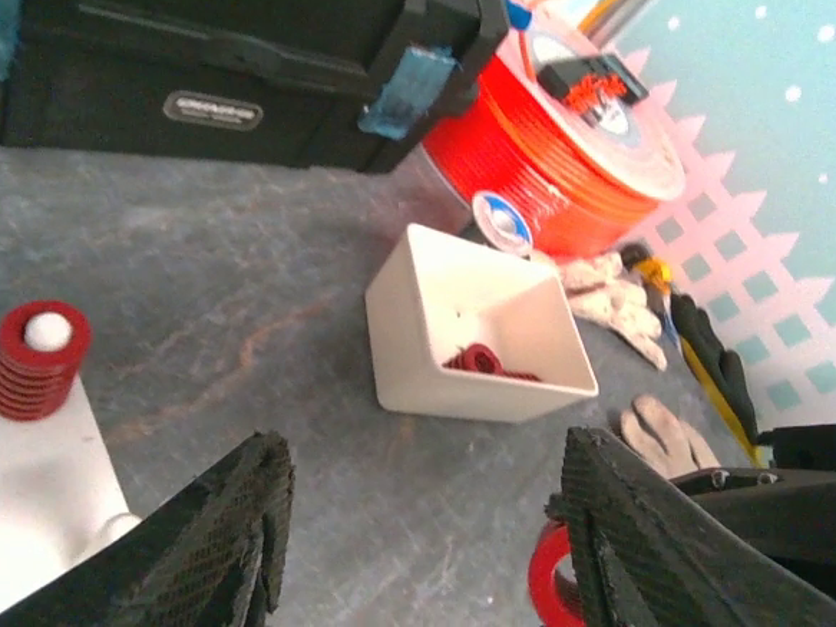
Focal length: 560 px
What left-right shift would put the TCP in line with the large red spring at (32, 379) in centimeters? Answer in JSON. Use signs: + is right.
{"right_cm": -15.6}

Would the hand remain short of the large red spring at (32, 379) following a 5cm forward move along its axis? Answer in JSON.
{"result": true}

